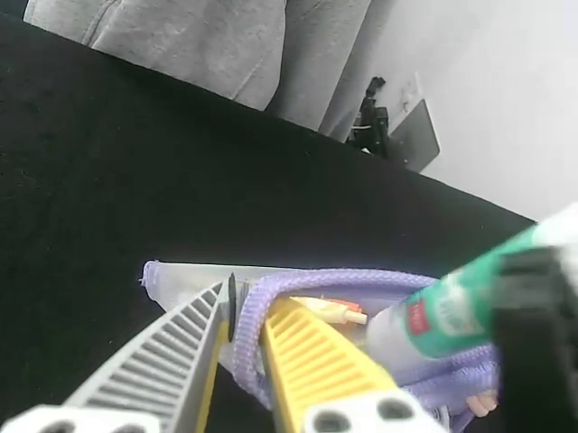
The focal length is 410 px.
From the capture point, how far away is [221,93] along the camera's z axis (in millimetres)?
483

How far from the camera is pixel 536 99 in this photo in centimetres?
97.1

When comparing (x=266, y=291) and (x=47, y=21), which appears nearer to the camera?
(x=266, y=291)

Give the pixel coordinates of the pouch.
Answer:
(181, 275)

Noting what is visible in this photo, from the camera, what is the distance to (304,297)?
0.438 feet

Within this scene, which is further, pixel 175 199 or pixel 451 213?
pixel 451 213

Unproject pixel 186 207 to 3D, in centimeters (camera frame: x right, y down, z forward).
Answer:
(-7.9, -0.2, 34.8)

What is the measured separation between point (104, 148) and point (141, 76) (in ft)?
0.345

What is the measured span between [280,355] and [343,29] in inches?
21.37

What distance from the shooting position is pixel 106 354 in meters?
0.264

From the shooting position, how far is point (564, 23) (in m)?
0.918

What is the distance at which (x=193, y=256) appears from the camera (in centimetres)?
32.5

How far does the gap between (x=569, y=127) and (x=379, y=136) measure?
0.780 meters

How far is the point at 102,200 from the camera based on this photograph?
32.3 cm

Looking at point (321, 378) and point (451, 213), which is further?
point (451, 213)

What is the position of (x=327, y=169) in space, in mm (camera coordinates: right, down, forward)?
(53, -45, 442)

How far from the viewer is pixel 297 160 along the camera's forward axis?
1.419 feet

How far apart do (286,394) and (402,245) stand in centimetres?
35.0

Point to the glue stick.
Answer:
(442,311)
